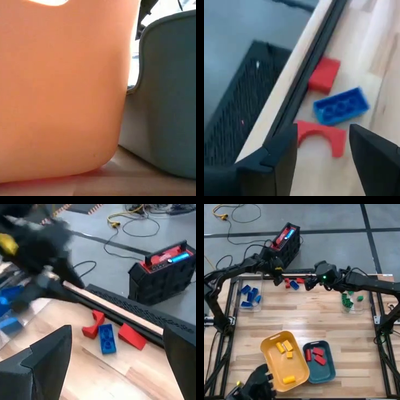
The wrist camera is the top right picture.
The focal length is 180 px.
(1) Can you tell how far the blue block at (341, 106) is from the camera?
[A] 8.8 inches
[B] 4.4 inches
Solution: A
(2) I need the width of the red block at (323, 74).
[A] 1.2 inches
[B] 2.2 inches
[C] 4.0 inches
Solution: A
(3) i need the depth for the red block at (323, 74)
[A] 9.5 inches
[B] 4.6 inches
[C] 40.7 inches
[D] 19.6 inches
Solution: A
